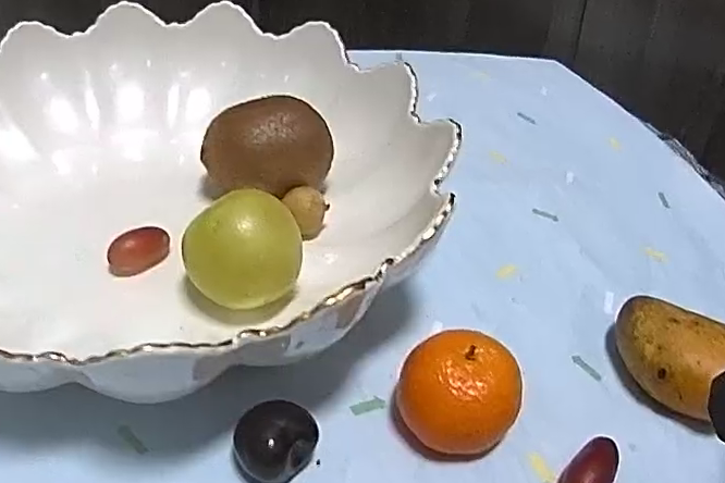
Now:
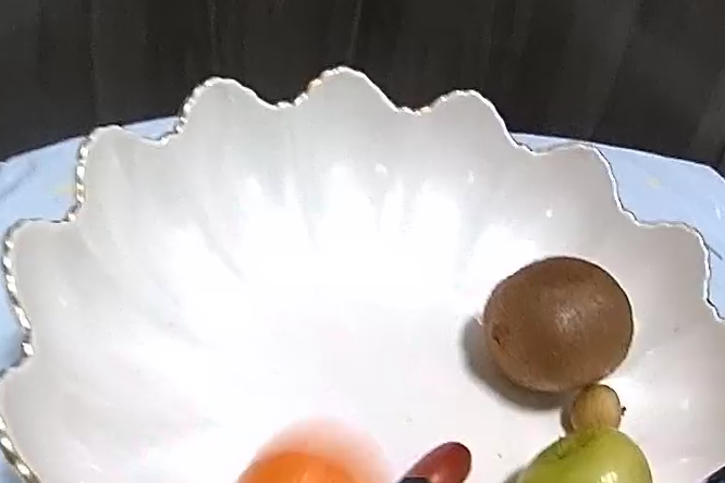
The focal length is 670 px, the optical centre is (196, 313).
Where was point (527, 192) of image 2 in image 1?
[270, 66]
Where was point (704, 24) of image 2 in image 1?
out of view
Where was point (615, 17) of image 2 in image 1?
out of view
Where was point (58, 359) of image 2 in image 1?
out of view
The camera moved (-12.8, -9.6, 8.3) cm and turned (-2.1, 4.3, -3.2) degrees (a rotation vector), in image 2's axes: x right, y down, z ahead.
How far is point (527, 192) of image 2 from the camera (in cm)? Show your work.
Match in image 1: (270, 66)
Lens distortion: too large to triangulate
Depth ≈ 28.0 cm
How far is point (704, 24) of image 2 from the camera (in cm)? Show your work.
Match in image 1: out of view, so can't triangulate
Depth ≈ 37.6 cm
